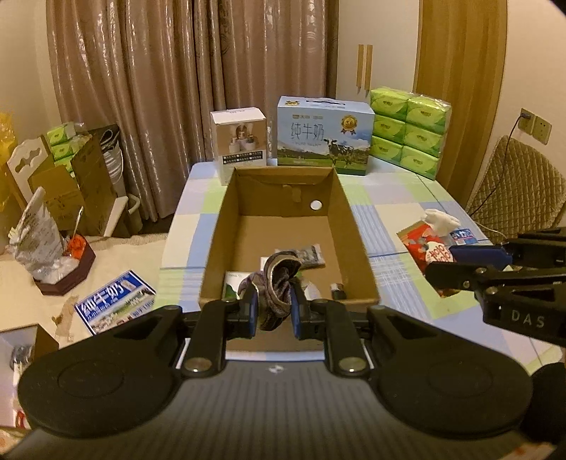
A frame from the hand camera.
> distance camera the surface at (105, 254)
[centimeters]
Its depth is about 89.0 cm.
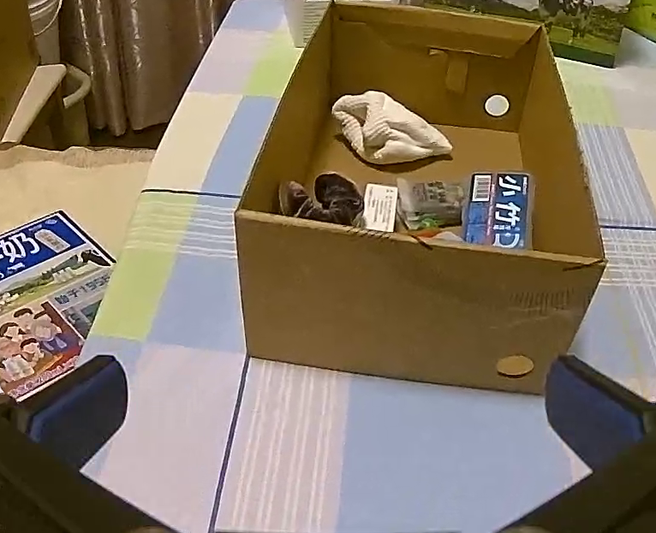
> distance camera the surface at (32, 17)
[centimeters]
Its depth is about 138.0 cm.
